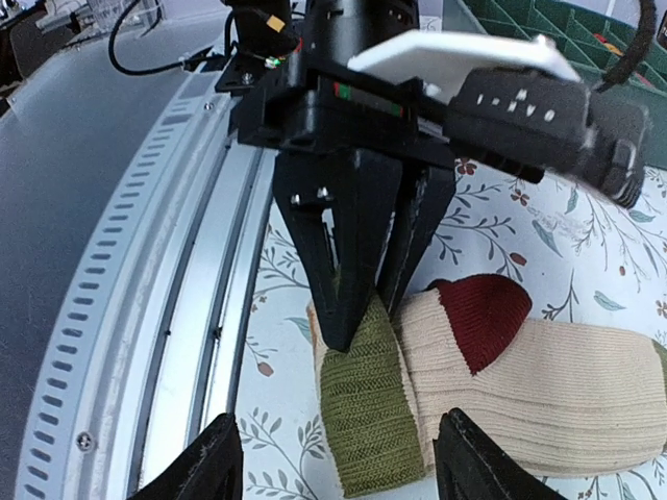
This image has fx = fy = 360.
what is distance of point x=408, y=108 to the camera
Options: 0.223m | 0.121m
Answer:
0.121m
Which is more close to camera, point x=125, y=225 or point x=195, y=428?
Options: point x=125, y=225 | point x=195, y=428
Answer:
point x=195, y=428
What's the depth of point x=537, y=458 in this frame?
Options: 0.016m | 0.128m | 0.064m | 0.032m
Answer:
0.128m
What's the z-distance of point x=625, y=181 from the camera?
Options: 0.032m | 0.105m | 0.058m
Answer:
0.058m
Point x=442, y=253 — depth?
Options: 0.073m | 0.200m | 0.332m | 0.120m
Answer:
0.200m
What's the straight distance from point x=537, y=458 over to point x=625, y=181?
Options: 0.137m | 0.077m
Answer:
0.137m
